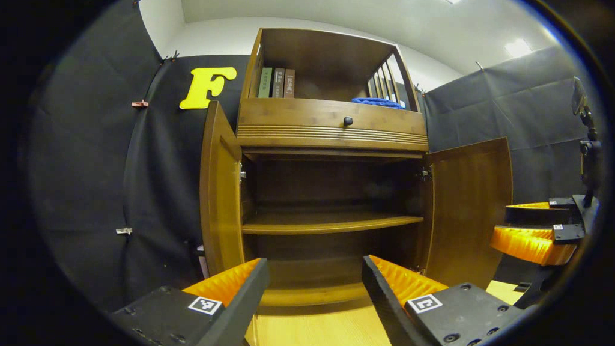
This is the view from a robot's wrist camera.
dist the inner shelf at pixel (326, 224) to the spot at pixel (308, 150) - 23 centimetres.
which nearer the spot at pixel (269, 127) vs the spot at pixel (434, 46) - The spot at pixel (269, 127).
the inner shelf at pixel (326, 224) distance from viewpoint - 51 centimetres.
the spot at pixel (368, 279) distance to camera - 12 centimetres.
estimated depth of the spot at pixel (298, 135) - 46 centimetres.
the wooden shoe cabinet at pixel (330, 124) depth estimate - 48 centimetres.
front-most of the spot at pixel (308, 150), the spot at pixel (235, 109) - The spot at pixel (308, 150).
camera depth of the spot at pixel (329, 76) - 89 centimetres.
